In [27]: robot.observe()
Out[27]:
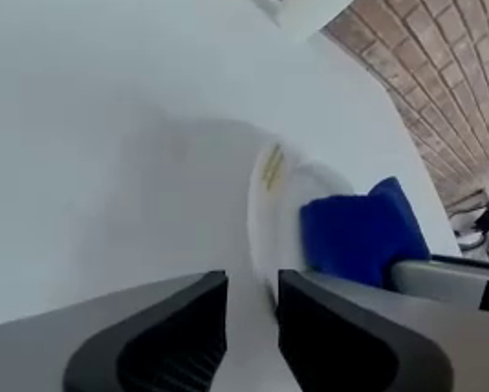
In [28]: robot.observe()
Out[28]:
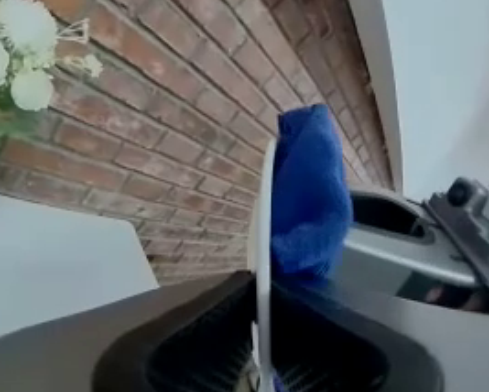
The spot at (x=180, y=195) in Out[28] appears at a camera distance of 68.0cm.
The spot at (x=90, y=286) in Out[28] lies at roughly 43.5cm from the camera.
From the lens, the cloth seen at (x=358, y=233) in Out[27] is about 16.9cm away.
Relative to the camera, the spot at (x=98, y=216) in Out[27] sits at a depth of 11.9cm.
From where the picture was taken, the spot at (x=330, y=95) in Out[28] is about 73.8cm away.
